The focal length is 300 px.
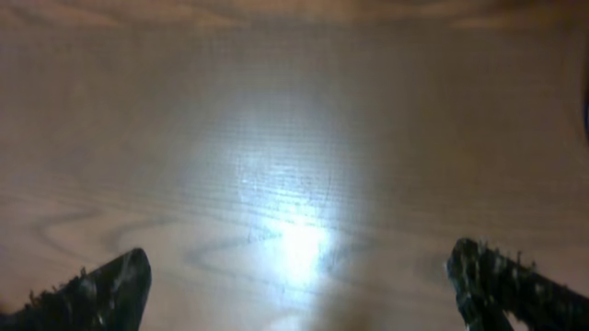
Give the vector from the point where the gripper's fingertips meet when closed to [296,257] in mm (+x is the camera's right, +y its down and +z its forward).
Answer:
(5, 56, 194)

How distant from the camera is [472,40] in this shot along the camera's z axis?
0.658 ft

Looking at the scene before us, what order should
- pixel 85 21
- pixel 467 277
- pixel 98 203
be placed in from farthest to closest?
pixel 98 203, pixel 85 21, pixel 467 277

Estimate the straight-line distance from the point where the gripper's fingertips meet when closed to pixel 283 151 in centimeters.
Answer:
16.4

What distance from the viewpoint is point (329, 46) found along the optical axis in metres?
0.22

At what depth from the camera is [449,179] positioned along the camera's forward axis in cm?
23.6

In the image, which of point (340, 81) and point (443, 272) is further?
point (443, 272)

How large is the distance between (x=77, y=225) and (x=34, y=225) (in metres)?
0.06

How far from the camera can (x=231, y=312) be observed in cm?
33.0

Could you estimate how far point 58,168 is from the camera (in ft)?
0.99

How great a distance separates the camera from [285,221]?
0.28m

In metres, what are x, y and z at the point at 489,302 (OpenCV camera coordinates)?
(0.047, 0.033, 0.070)

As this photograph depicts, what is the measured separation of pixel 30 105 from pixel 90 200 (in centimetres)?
10.6

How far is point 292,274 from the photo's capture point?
29.7 cm

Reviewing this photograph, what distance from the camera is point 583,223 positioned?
0.753ft

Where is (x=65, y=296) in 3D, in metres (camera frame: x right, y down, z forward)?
(-0.053, 0.031, 0.070)

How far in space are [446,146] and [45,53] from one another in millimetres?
347

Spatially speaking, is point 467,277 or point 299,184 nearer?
point 467,277

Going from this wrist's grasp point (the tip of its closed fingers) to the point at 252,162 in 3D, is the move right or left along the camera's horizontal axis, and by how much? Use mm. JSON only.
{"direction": "left", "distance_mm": 34}

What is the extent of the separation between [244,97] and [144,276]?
6.78 inches

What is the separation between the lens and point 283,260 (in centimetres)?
29.3

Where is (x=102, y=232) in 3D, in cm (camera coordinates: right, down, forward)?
(-20.6, 7.4, 32.2)

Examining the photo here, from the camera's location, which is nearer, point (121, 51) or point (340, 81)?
point (340, 81)

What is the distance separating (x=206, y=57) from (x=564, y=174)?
0.29 m

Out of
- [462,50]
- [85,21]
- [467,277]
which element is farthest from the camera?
[85,21]

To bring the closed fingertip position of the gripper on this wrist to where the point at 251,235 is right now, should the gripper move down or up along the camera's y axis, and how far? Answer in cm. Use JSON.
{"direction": "down", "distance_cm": 3.4}

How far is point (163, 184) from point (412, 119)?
22.9 cm
